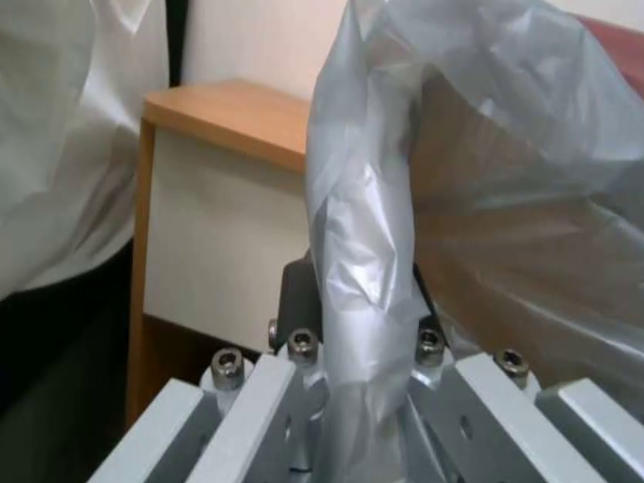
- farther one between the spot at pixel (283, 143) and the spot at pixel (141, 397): the spot at pixel (141, 397)
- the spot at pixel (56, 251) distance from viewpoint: 32.3 cm
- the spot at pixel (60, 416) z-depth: 45.1 cm
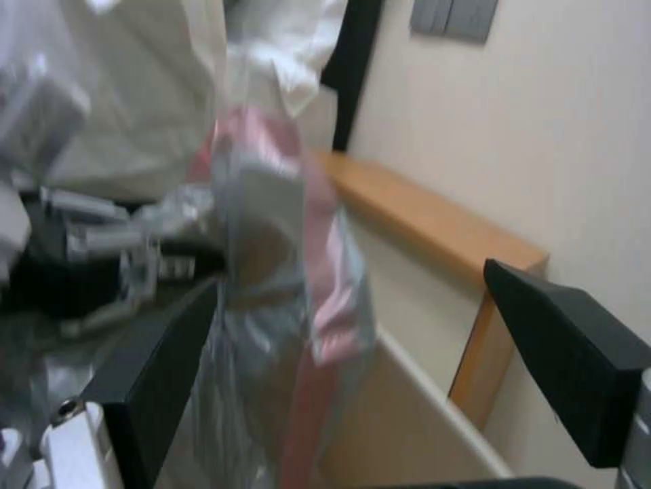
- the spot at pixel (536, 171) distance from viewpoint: 58.1 cm
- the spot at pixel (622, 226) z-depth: 50.9 cm
